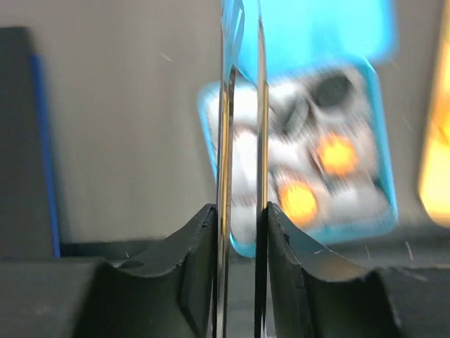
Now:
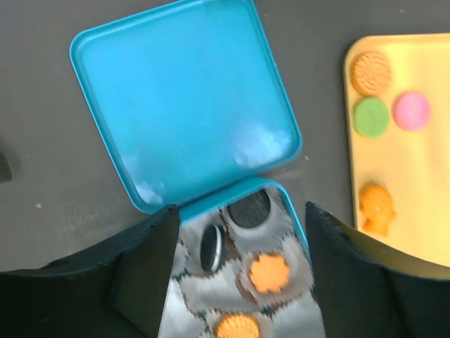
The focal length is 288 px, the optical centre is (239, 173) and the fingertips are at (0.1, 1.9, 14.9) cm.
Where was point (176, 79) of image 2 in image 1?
out of view
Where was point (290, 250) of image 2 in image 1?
[361, 140]
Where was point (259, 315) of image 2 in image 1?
[321, 190]
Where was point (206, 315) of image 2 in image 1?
[276, 174]
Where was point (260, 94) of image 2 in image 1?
out of view
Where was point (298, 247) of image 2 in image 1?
[369, 138]
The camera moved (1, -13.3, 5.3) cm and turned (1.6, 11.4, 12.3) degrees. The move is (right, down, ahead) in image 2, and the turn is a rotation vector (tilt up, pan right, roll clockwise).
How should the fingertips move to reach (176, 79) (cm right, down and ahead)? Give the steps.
In image 1: out of view, so can't triangulate
Estimated depth ≈ 29.1 cm
Right of the camera = (x - centre x) * depth / focal length = (176 - 239) * 29.1 / 288 = -6.4 cm
Down from the camera = (y - centre y) * depth / focal length = (79 - 173) * 29.1 / 288 = -9.5 cm
From the fingertips = (right, down, depth) - fingertips = (-6.4, -9.5, 29.1) - (0.1, 1.9, 14.9) = (-6.5, -11.4, 14.2) cm
Between the fingers? no
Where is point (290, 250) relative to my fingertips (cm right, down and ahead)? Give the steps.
In image 1: (361, 140)
Lens distortion: small
Corrected for the turn = (361, 140) rotated by (-1.6, -11.4, -12.3) degrees = (290, 132)
Shift in y = 132 - 250 = -118 px
Pixels from centre = 132 - 173 = -41 px
Depth = (focal length * move down - pixels from centre * move ahead) / shift = (288 * (-13.3) - (-41) * 5.3) / (-118) = (-3830.4 - (-217.3)) / (-118) = -3613.1 / (-118) = 30.6 cm
Right of the camera = (x - centre x) * depth / focal length = (290 - 239) * 30.6 / 288 = 5.4 cm
Down from the camera = (y - centre y) * depth / focal length = (250 - 173) * 30.6 / 288 = 8.2 cm
From the fingertips = (right, down, depth) - fingertips = (5.4, 8.2, 30.6) - (0.1, 1.9, 14.9) = (5.3, 6.3, 15.7) cm
Between the fingers? no
